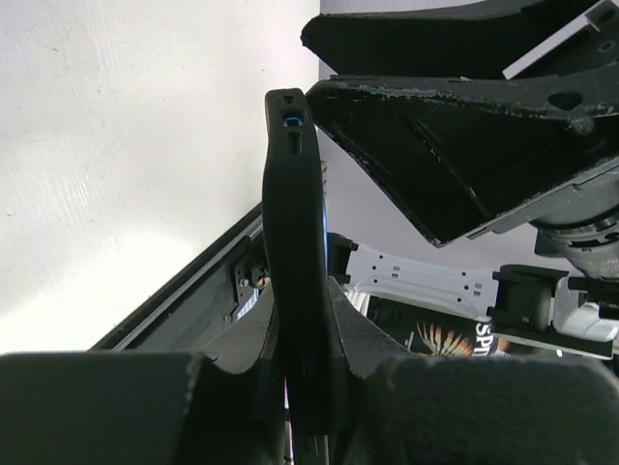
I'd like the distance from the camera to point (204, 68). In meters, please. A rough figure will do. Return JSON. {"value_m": 0.39}
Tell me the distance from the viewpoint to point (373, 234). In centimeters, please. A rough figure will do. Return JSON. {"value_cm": 90}
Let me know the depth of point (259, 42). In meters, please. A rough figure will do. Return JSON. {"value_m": 0.48}
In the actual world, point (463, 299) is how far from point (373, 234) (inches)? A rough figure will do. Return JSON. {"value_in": 17}
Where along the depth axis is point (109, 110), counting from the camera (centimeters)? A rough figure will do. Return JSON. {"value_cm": 29}
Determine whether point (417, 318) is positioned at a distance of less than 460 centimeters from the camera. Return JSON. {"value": true}
